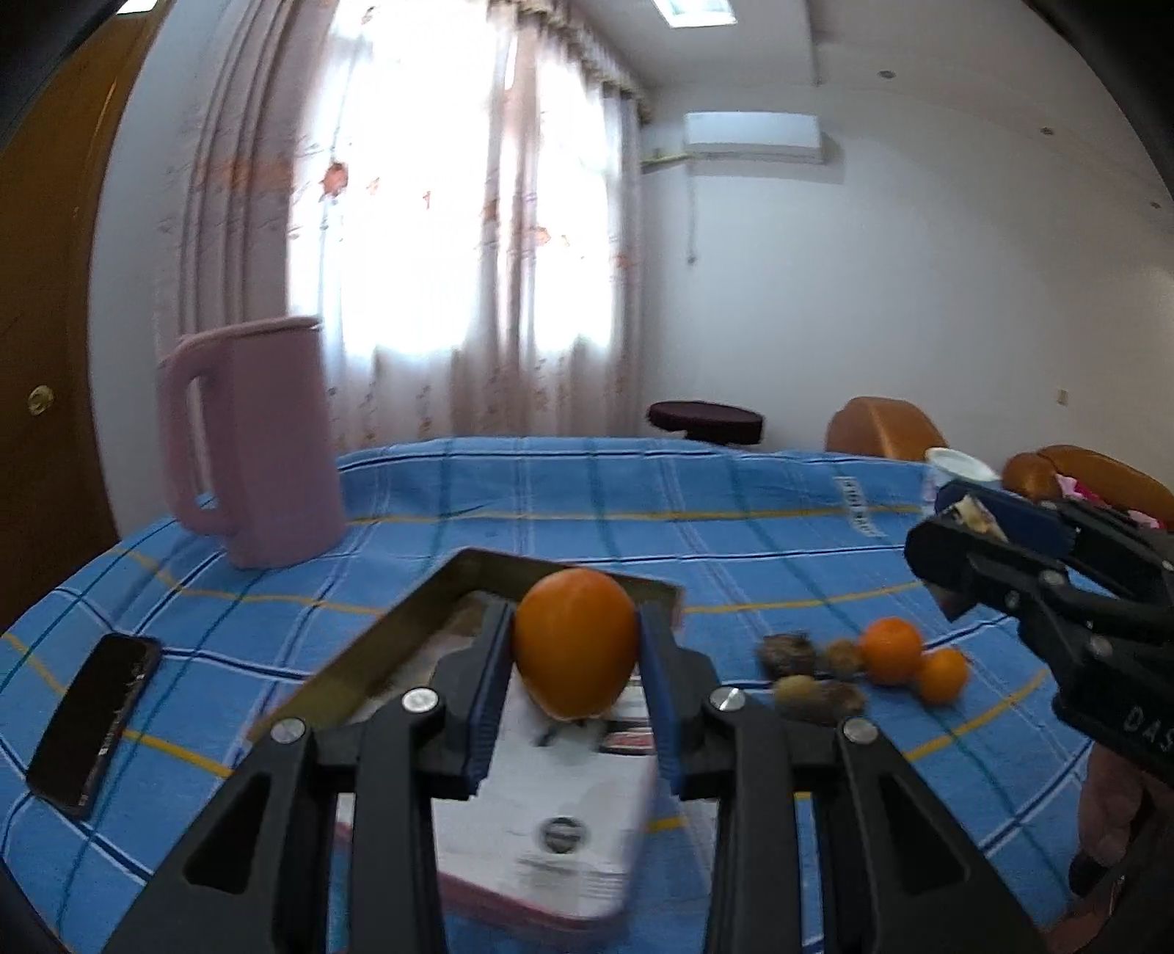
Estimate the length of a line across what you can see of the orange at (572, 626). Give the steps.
Physical size ≈ 3.9 cm
Edge pixels: (562, 569), (590, 717)
Size in the image = √((590 - 562)² + (717 - 569)²) = 151 px
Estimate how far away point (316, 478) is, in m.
0.356
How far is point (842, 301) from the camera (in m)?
1.983
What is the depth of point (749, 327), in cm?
229.2
